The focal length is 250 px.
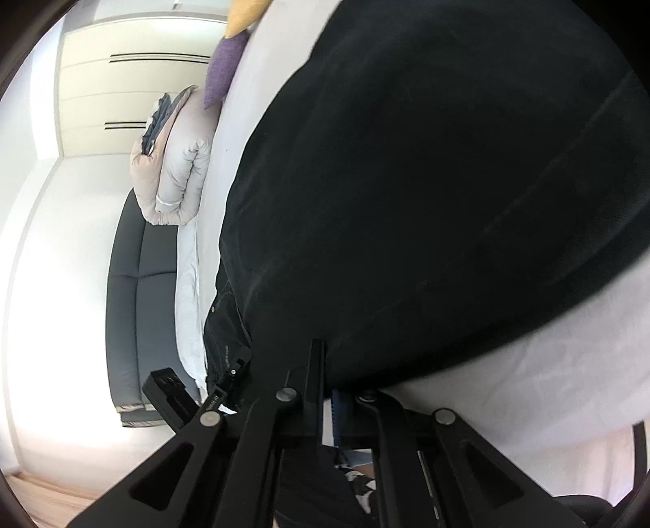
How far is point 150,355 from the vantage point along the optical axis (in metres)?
1.40

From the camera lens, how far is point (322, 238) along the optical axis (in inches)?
5.65

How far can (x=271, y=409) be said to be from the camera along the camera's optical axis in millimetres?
75

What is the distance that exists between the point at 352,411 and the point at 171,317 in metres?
1.84

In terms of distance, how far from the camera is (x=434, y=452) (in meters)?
0.06

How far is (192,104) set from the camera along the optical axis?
2.797 ft

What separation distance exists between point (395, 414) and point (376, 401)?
11 millimetres

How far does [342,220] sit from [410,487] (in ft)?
0.39

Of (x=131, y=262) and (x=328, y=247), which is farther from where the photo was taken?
(x=131, y=262)

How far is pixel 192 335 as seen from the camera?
47.54 inches

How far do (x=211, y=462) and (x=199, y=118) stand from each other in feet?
4.17

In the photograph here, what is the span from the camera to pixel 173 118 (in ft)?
2.86

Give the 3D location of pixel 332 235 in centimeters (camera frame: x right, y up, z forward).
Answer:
(0.5, 2.5, 13.6)

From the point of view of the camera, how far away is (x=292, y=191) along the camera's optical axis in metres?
0.17

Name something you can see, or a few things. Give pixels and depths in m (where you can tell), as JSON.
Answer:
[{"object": "jeans", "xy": [427, 202]}, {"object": "dark sofa", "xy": [137, 293], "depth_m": 1.540}]

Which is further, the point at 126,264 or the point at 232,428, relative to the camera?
the point at 126,264

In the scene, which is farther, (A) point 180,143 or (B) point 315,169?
(A) point 180,143

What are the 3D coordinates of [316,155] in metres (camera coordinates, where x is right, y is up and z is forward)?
(-0.005, 0.078, 0.143)
